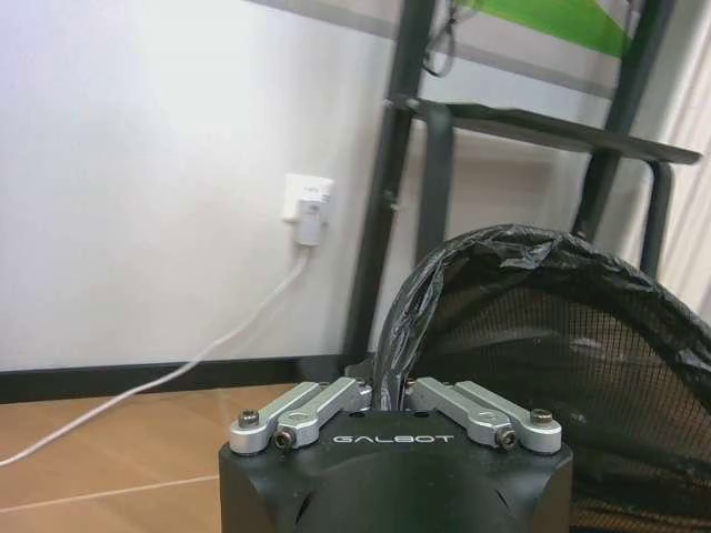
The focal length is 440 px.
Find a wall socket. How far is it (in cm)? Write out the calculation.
Location: (302, 188)
Edge pixels: (284, 197), (327, 202)
Span in the image = √((327 - 284)² + (202 - 197)²) = 43 px
Actual span ≈ 7.8 cm
Distance from the camera = focal length · actual span / span in the image = 440 · 7.8 / 43 = 79.8 cm
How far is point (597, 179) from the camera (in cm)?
91.9
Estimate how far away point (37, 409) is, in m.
0.724
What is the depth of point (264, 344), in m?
0.879
